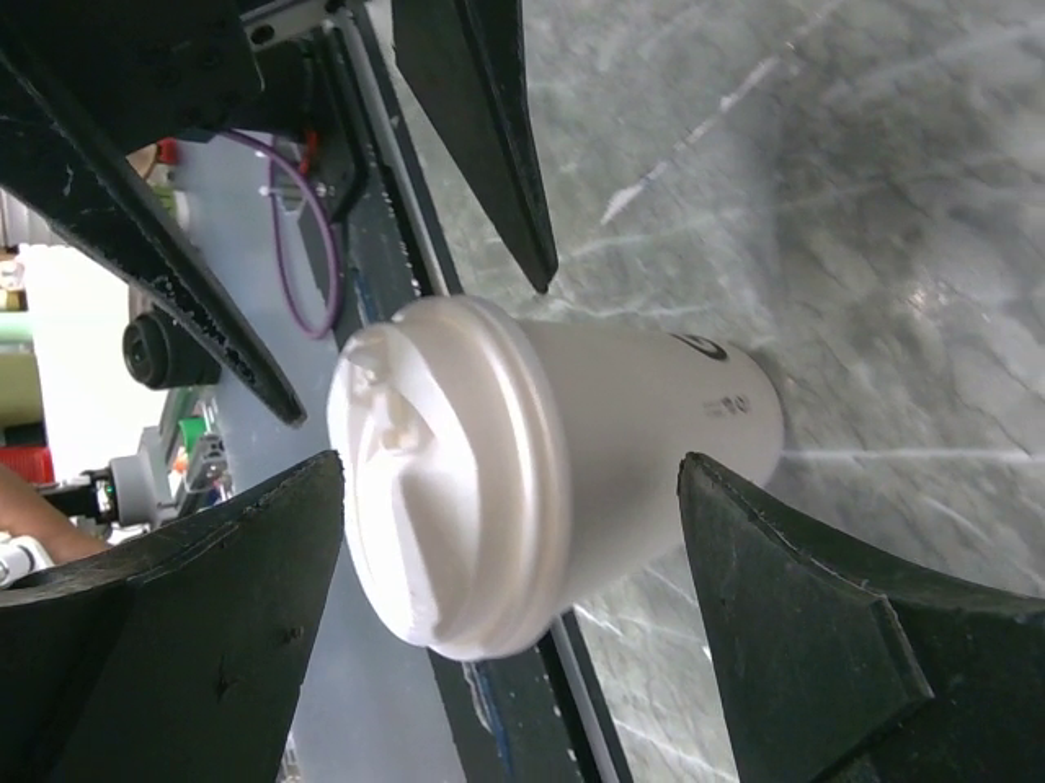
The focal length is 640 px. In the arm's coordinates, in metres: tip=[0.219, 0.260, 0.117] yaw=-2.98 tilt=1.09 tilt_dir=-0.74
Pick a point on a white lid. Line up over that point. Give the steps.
White lid: pixel (444, 424)
Where the gripper would land: (511, 467)
Gap right in the image ≈ 0.002 m
Gap up in the image ≈ 0.012 m
Image right, in the arm's axes = (cos(yaw), sin(yaw)) = (cos(-2.98), sin(-2.98)) = (-0.987, -0.161)
Image up, in the arm's axes = (-sin(yaw), cos(yaw)) = (0.161, -0.987)
Move = gap right × image right + gap up × image up = 0.002 × (-0.987, -0.161) + 0.012 × (0.161, -0.987) = (0.000, -0.012) m
Target = tip + move = (0.219, 0.260) + (0.000, -0.012) = (0.219, 0.248) m
Length of the move = √(0.000² + (-0.012)²) = 0.012 m
Lined up to begin with (within 0.02 m)? 0.012 < 0.02, so yes
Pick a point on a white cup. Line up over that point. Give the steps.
White cup: pixel (513, 449)
Where the gripper would land: (511, 467)
Gap right in the image ≈ 0.014 m
Gap up in the image ≈ 0.008 m
Image right, in the arm's axes = (cos(yaw), sin(yaw)) = (cos(-2.98), sin(-2.98)) = (-0.987, -0.161)
Image up, in the arm's axes = (-sin(yaw), cos(yaw)) = (0.161, -0.987)
Move = gap right × image right + gap up × image up = 0.014 × (-0.987, -0.161) + 0.008 × (0.161, -0.987) = (-0.013, -0.010) m
Target = tip + move = (0.219, 0.260) + (-0.013, -0.010) = (0.206, 0.250) m
Length of the move = √((-0.013)² + (-0.010)²) = 0.016 m
Lined up to begin with (within 0.02 m)? 0.016 < 0.02, so yes
